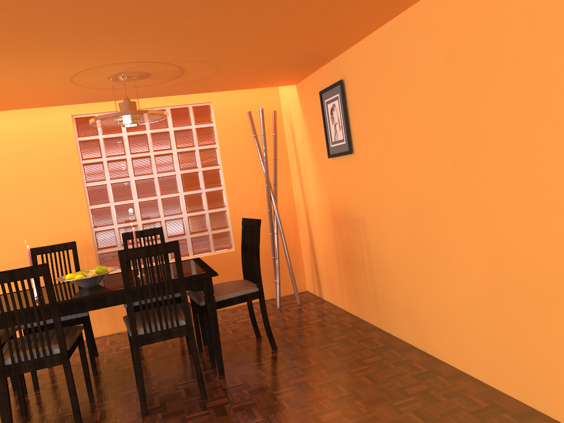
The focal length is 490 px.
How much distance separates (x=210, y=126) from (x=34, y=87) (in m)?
1.54

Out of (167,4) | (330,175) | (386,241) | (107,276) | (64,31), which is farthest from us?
(330,175)

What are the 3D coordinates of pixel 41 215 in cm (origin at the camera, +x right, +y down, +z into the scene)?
(-180, 3, 366)

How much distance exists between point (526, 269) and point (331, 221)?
181 cm

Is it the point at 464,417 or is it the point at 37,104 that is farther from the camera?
the point at 37,104

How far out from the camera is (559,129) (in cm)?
159

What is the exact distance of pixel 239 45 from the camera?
97.0 inches

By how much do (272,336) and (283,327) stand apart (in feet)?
1.36

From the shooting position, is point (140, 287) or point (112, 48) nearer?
point (112, 48)

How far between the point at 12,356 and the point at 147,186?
1.92 m

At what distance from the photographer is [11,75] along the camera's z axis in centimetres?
241

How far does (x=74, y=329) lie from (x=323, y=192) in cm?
190

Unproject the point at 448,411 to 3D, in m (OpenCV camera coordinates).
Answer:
(0.67, 0.81, 1.97)

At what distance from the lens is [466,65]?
6.41 feet

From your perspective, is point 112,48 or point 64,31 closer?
point 64,31

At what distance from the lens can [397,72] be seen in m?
2.43

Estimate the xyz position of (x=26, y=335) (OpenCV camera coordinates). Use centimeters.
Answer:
(-114, 56, 219)

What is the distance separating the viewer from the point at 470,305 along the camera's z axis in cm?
218

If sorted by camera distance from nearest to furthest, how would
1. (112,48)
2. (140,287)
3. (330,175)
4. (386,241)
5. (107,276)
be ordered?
(112,48) → (140,287) → (386,241) → (107,276) → (330,175)

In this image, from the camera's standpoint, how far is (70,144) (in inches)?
146

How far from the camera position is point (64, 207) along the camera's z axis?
370 centimetres

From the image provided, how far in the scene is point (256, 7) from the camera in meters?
1.96

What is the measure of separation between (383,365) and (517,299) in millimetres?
851
